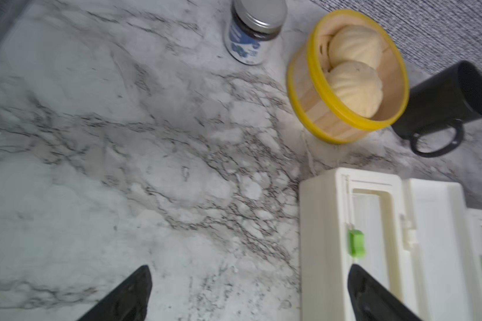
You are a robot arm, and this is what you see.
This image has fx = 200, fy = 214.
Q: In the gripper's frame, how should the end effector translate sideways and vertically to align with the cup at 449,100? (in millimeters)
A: right 277 millimeters and up 41 millimeters
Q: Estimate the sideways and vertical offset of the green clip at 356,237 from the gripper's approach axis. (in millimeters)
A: right 103 millimeters and down 51 millimeters
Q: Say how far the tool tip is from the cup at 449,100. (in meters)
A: about 0.350 meters
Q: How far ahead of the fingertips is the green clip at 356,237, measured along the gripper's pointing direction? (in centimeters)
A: about 7.1 centimeters
